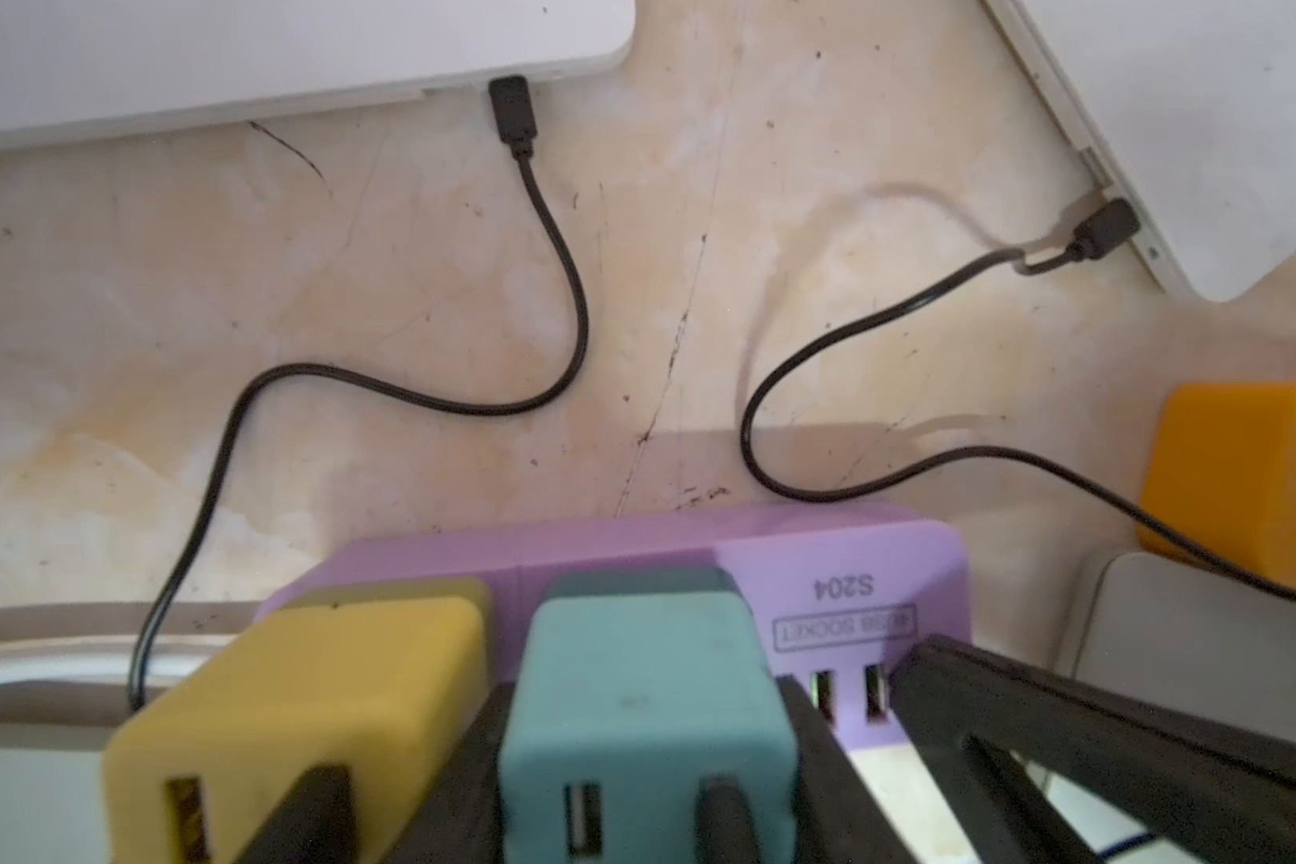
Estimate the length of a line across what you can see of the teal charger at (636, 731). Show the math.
True size ≈ 4.1 cm
Edge pixels: (503, 738), (791, 724)
Size in the image = √((791 - 503)² + (738 - 724)²) = 288 px
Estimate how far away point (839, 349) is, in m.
0.150
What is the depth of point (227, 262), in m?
0.137
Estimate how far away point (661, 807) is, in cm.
7.5
